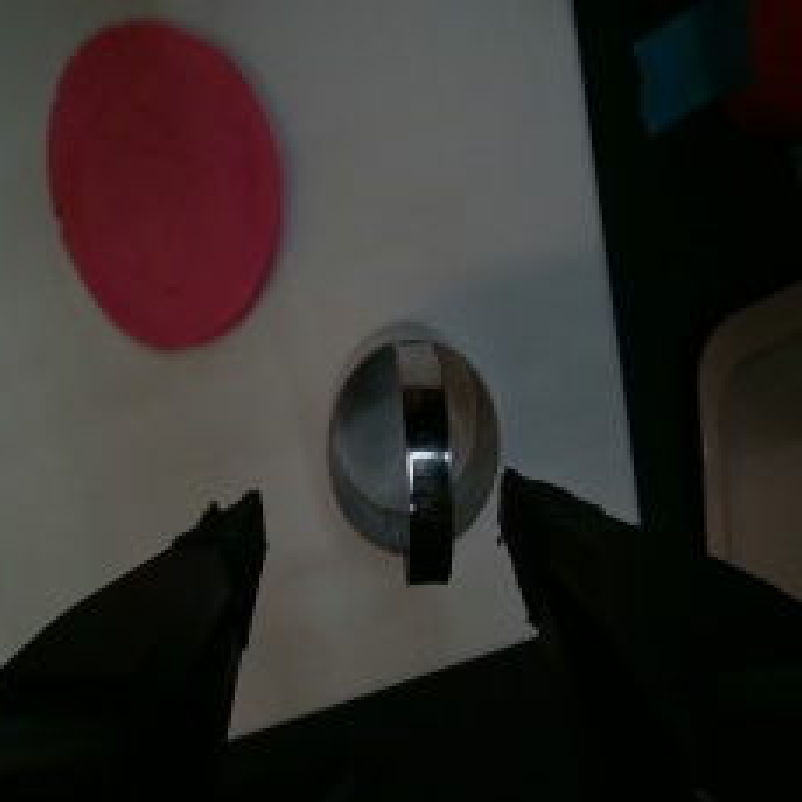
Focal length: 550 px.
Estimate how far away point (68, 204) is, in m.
0.189
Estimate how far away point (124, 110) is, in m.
0.183
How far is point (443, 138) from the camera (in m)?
0.191
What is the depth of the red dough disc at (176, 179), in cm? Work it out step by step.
Actual size ≈ 7.9 cm
Edge pixels: (55, 204), (278, 160)
Apparent size = √((278 − 55)² + (204 − 160)²) = 227 px
Depth = focal length × actual size ÷ apparent size = 550 × 7.9 ÷ 227 = 19.1 cm
